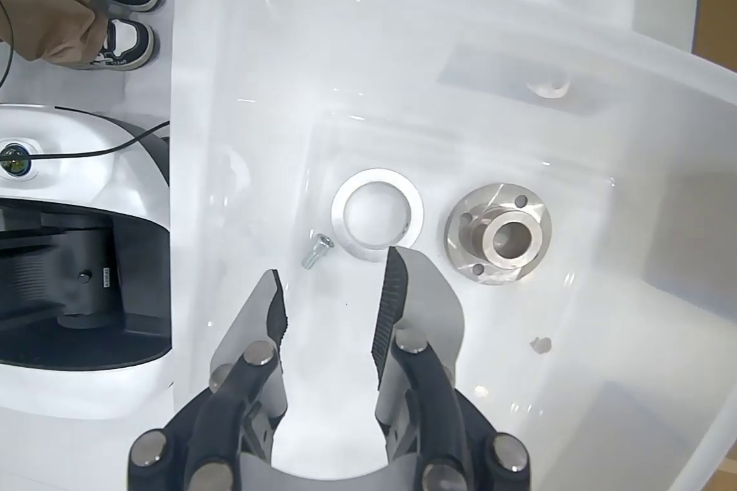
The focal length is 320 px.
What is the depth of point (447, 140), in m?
0.18
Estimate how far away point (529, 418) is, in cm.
21.0
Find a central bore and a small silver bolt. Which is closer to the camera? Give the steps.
Central bore: pixel (514, 238), depth: about 17.1 cm
Small silver bolt: pixel (323, 243), depth: about 19.9 cm
Comparison: 17.1 < 19.9
Closer: central bore
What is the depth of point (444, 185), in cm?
18.9
